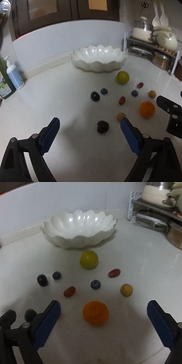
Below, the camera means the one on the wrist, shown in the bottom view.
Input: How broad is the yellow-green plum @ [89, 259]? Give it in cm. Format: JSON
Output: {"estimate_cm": 4.8}
